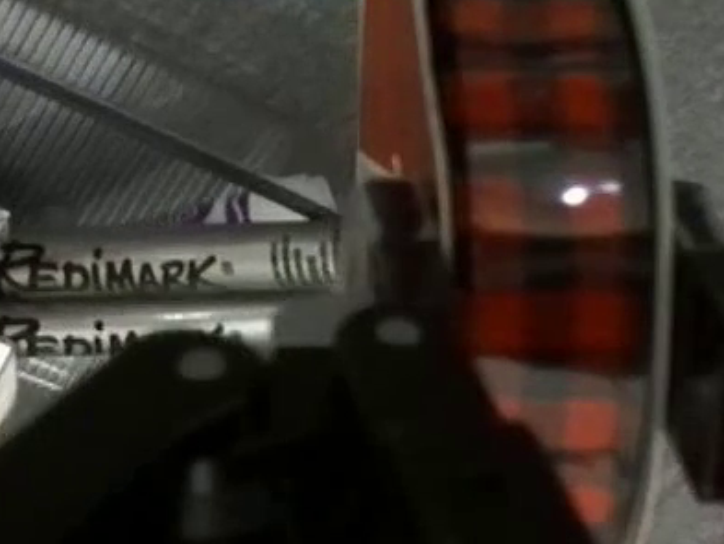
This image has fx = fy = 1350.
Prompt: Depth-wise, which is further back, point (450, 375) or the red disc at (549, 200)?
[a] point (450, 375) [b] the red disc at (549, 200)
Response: [b] the red disc at (549, 200)

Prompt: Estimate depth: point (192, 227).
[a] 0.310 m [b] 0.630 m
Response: [a] 0.310 m

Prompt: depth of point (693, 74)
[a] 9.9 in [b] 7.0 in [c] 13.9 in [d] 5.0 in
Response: [c] 13.9 in

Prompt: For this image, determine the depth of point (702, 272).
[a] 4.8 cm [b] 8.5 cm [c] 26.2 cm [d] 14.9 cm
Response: [d] 14.9 cm

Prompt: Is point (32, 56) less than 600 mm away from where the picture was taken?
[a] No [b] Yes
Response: [b] Yes

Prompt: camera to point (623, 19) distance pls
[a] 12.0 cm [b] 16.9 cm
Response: [b] 16.9 cm

